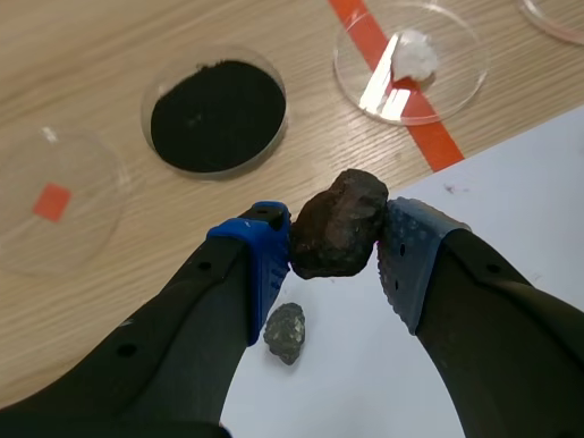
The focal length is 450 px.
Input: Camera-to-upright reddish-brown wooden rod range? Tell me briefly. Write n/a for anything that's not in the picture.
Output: n/a
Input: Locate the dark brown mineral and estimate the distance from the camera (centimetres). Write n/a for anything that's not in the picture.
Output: <340, 226>, 13.8 centimeters
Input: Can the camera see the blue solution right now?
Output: no
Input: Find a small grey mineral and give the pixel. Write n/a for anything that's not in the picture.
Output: <286, 331>
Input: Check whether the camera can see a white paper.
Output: yes
